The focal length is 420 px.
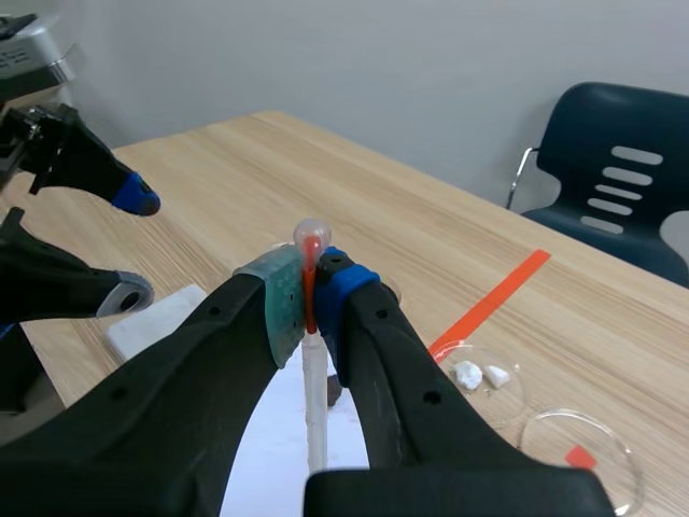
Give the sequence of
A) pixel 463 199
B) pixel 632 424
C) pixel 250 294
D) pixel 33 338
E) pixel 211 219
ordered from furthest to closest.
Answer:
pixel 463 199, pixel 211 219, pixel 33 338, pixel 632 424, pixel 250 294

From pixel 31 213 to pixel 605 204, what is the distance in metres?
1.22

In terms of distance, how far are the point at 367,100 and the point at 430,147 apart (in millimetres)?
224

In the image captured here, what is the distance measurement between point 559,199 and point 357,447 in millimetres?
1026

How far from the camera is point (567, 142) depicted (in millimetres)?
1042

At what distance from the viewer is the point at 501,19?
989 millimetres

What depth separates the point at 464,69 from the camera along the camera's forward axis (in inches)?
42.26

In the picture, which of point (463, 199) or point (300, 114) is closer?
point (463, 199)

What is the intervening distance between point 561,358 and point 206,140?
707 millimetres

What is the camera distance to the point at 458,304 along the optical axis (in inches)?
19.02

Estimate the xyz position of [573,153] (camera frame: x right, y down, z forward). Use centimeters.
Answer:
(55.6, -25.8, 104.6)

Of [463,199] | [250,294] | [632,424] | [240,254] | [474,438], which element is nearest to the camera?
[474,438]

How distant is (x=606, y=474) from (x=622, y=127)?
90.5 cm

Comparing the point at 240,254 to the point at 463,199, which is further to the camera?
the point at 463,199

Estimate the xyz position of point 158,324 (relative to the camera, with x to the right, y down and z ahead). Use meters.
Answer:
(-0.189, 0.067, 0.411)

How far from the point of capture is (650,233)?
1071mm

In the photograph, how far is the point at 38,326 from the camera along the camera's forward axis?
0.42m

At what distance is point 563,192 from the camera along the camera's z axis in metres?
1.12

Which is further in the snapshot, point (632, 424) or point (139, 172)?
point (139, 172)

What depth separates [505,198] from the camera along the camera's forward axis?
1272mm

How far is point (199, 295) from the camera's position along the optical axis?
1.494 ft

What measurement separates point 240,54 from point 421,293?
902mm

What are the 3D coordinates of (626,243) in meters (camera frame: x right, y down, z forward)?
(0.705, -0.032, 1.069)
